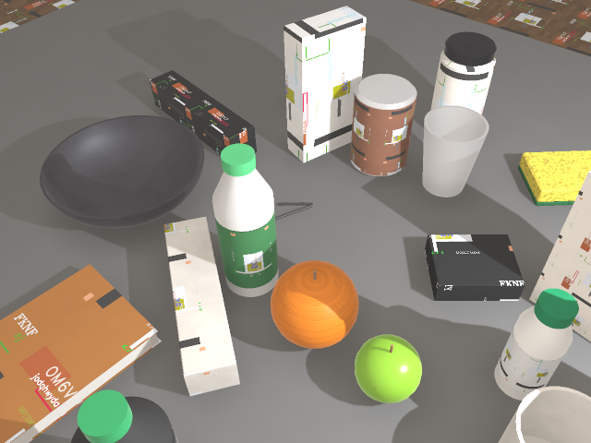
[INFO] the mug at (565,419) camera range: 44.3 centimetres
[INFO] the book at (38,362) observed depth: 52.2 centimetres
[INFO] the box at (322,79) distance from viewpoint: 67.1 centimetres
